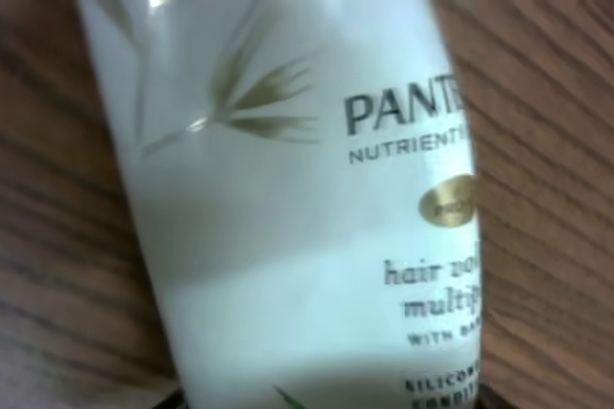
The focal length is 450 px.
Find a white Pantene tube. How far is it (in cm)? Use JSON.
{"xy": [298, 234], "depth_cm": 7.1}
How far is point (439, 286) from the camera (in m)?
0.072
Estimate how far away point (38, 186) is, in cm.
8.8
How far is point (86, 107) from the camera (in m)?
0.088
